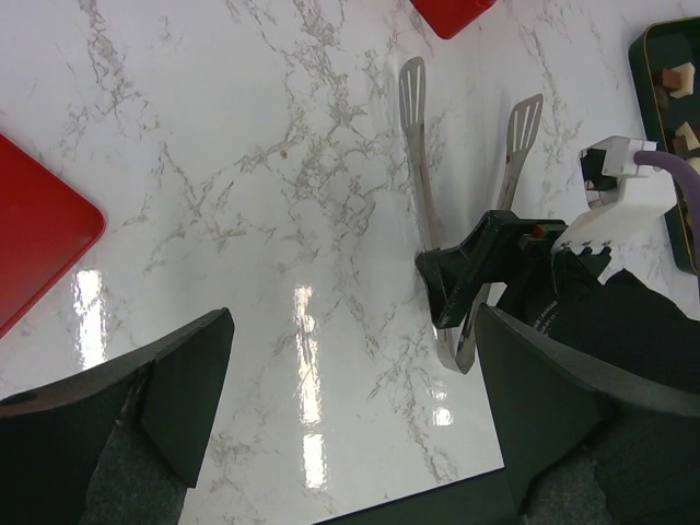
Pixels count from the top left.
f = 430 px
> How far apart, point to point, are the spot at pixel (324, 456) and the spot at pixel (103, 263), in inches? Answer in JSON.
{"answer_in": 8.7}
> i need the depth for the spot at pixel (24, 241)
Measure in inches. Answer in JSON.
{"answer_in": 10.5}
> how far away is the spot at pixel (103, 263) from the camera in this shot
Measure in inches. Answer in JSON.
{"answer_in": 11.3}
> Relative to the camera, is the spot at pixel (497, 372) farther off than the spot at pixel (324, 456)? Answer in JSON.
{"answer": false}
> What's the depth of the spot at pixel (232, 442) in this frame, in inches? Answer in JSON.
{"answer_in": 12.5}
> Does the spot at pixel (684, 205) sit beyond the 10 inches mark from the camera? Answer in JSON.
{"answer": true}
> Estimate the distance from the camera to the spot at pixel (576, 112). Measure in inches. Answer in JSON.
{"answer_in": 18.6}
